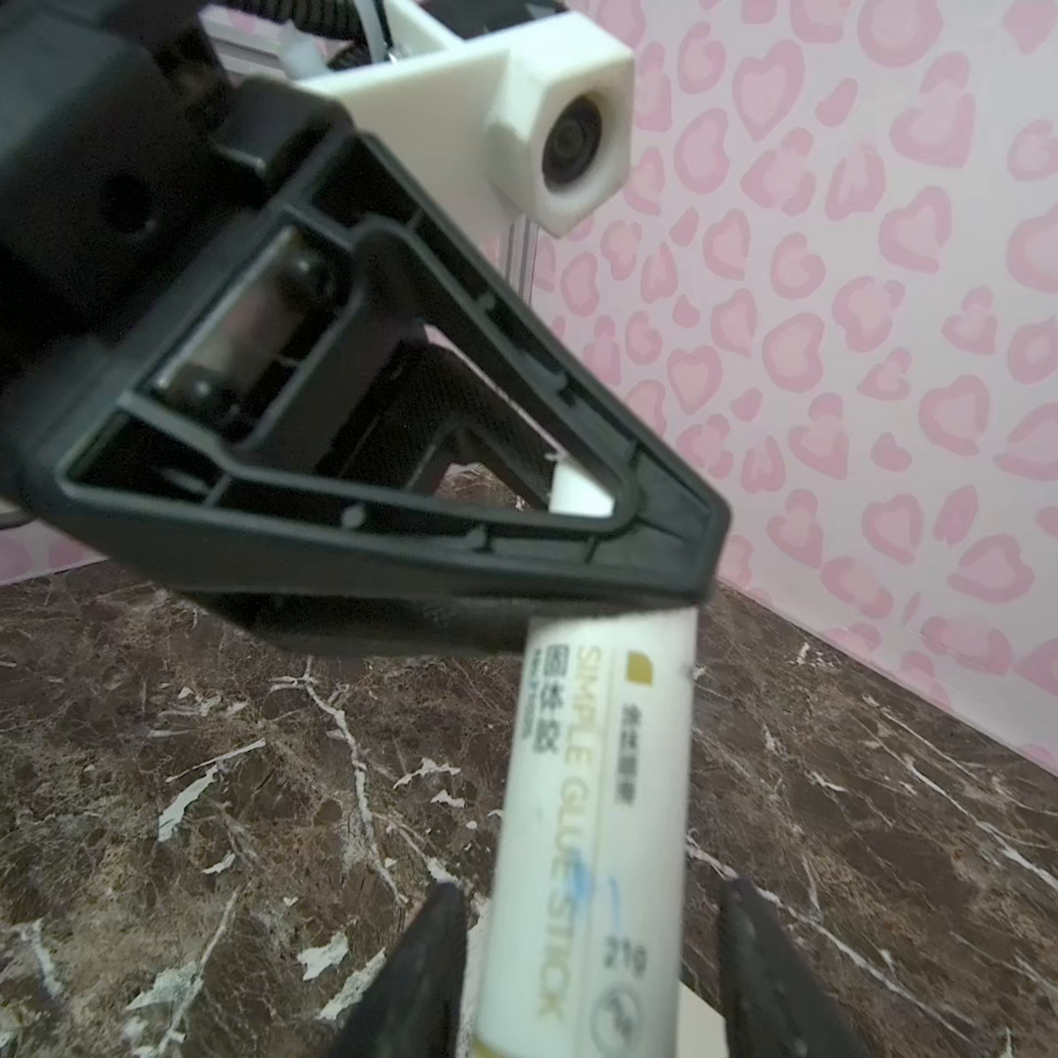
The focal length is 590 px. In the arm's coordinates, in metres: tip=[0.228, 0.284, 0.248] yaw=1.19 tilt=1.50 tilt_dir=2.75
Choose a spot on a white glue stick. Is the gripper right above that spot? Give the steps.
White glue stick: pixel (596, 786)
Going straight down, the gripper lands at: (582, 869)
Gap right in the image ≈ -0.001 m
Gap up in the image ≈ -0.004 m
Image right, in the arm's axes = (cos(yaw), sin(yaw)) = (cos(1.19), sin(1.19)) = (0.372, 0.928)
Image up, in the arm's axes = (-sin(yaw), cos(yaw)) = (-0.928, 0.372)
Move = gap right × image right + gap up × image up = -0.001 × (0.372, 0.928) + (-0.004) × (-0.928, 0.372) = (0.003, -0.002) m
New position = tip + move = (0.228, 0.284) + (0.003, -0.002) = (0.231, 0.282) m
Distance to move = √(0.003² + (-0.002)²) = 0.004 m
Lined up (within 0.02 m)? 0.004 < 0.02, so yes
